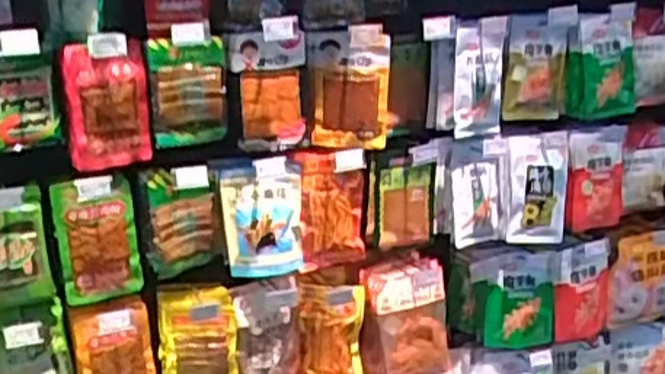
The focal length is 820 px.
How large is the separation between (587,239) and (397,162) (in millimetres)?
575

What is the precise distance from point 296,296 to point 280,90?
0.518 m

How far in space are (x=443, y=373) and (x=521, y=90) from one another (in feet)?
2.506

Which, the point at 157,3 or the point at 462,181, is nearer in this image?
the point at 157,3

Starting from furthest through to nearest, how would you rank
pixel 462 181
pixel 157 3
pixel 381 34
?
pixel 462 181, pixel 381 34, pixel 157 3

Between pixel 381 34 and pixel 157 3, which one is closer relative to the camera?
pixel 157 3

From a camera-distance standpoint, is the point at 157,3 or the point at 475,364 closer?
the point at 157,3

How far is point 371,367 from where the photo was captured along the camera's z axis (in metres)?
2.167

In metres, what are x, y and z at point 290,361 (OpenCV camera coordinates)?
(-0.110, 0.454, 2.117)

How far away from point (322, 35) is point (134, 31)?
17.50 inches

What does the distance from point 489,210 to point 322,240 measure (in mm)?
460

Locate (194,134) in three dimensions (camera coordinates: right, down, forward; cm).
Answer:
(-31.6, -12.0, 186.6)

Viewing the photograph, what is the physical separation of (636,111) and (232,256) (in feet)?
3.484

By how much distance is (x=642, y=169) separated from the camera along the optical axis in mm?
2167

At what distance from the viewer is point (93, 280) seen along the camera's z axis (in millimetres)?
1834

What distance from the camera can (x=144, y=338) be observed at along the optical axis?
191.7 centimetres

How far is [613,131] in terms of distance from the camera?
2.081 metres

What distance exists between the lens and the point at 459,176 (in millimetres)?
2161

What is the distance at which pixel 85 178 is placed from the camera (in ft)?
5.812

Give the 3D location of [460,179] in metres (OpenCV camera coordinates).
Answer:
(0.337, -0.019, 2.161)

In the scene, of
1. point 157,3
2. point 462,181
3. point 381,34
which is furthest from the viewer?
point 462,181

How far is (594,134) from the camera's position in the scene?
209.3cm

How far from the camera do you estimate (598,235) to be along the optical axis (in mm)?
2192
